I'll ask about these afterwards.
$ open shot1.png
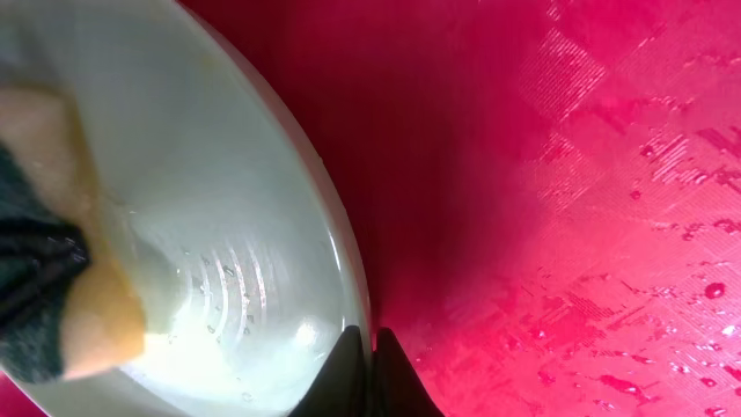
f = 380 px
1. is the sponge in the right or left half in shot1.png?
Left
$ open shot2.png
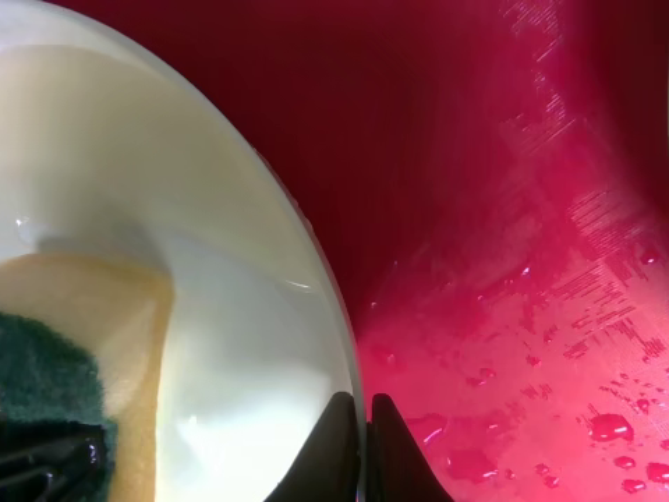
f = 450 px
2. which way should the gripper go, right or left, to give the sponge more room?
Right
